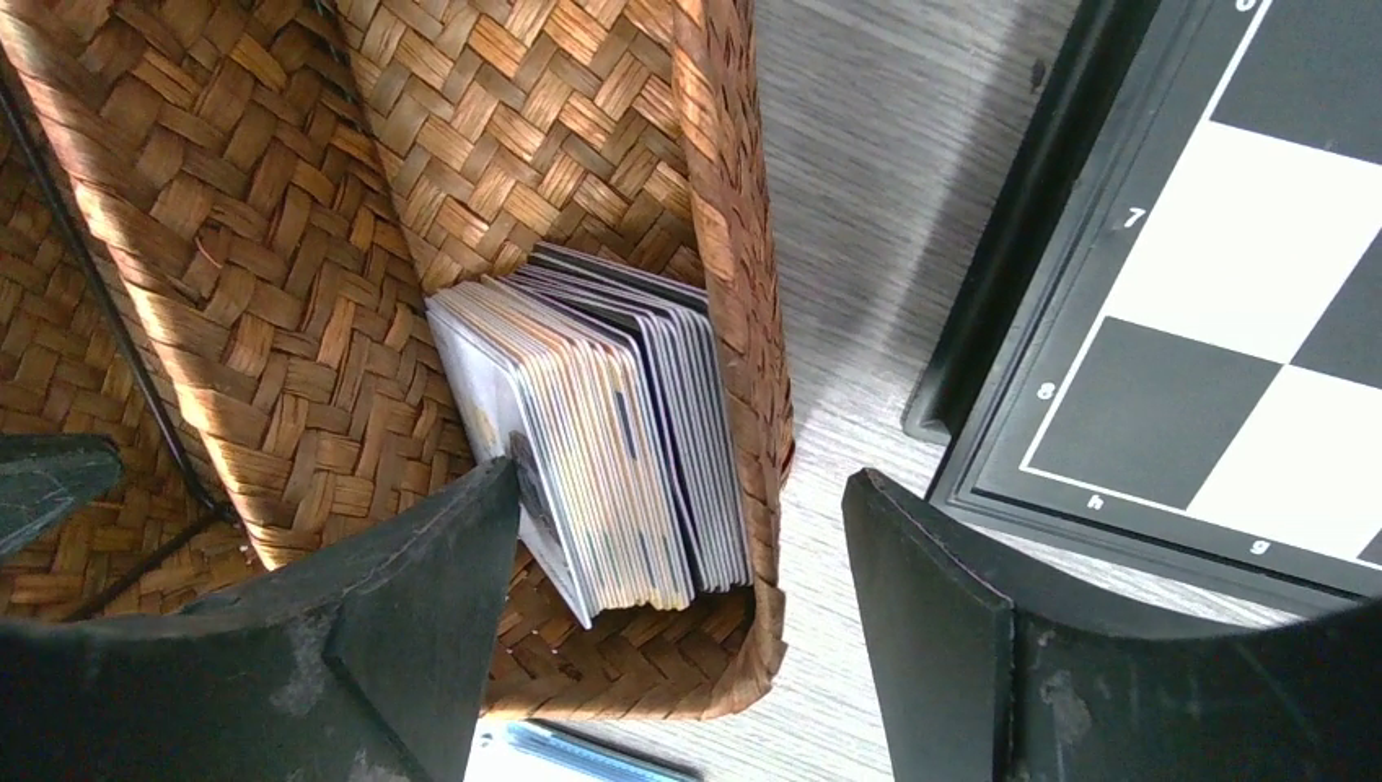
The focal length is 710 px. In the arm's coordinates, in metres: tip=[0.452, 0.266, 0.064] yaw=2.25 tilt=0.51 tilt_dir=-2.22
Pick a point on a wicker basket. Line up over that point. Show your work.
Wicker basket: at (318, 155)
Where the gripper would land: (680, 473)
Error right in the picture ≈ -0.083 m
Error up in the picture ≈ 0.062 m
Picture right, in the arm's axes = (cos(yaw), sin(yaw)) = (cos(2.25), sin(2.25)) = (-0.628, 0.778)
Picture up, in the arm's axes = (-sin(yaw), cos(yaw)) = (-0.778, -0.628)
Move = error right · picture right + error up · picture up = -0.083 · (-0.628, 0.778) + 0.062 · (-0.778, -0.628) = (0.004, -0.104) m
Goal = tip + move = (0.452, 0.266) + (0.004, -0.104) = (0.456, 0.162) m
Length of the move = √(0.004² + (-0.104)²) = 0.104 m
Lined up before moving (within 0.02 m)? 0.104 ≥ 0.02, so no
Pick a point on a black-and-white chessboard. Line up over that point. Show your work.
Black-and-white chessboard: at (1187, 419)
Where the gripper would land: (680, 473)
Error right in the picture ≈ 0.100 m
Error up in the picture ≈ 0.016 m
Picture right, in the arm's axes = (cos(yaw), sin(yaw)) = (cos(2.25), sin(2.25)) = (-0.628, 0.778)
Picture up, in the arm's axes = (-sin(yaw), cos(yaw)) = (-0.778, -0.628)
Move = error right · picture right + error up · picture up = 0.100 · (-0.628, 0.778) + 0.016 · (-0.778, -0.628) = (-0.075, 0.068) m
Goal = tip + move = (0.452, 0.266) + (-0.075, 0.068) = (0.377, 0.334) m
Length of the move = √((-0.075)² + 0.068²) = 0.101 m
Lined up before moving (within 0.02 m)? 0.101 ≥ 0.02, so no
